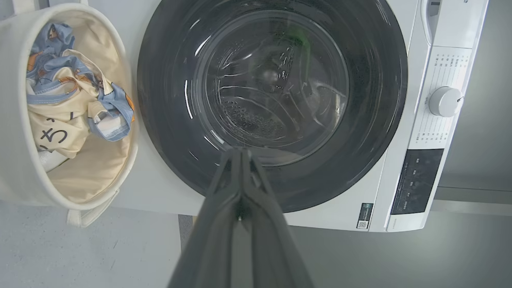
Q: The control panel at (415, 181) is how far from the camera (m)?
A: approximately 0.50 m
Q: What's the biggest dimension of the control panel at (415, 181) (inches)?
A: approximately 13 in
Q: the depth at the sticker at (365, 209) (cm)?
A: approximately 53 cm
